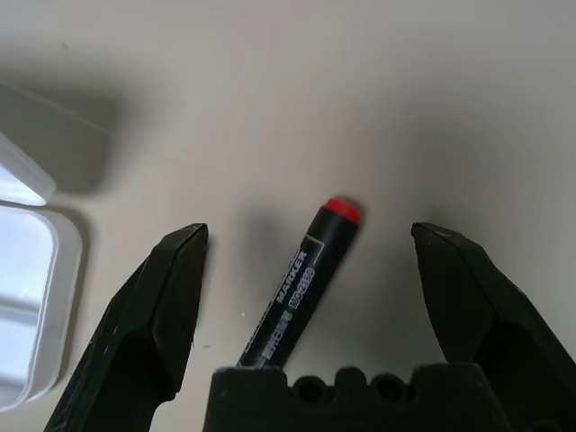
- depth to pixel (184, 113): 15.4 cm
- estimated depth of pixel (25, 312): 15.3 cm
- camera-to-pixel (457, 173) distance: 13.9 cm
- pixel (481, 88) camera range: 13.9 cm
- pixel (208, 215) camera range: 15.1 cm
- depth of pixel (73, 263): 15.6 cm
